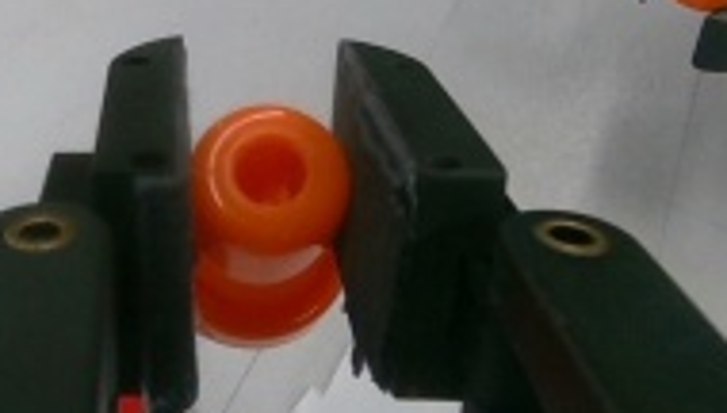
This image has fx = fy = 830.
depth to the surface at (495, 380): 3.1 in
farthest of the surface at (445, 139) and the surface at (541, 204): the surface at (541, 204)
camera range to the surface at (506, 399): 3.1 in
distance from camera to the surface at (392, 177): 3.3 in
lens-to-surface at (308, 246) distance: 3.8 in
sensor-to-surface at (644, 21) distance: 14.1 in
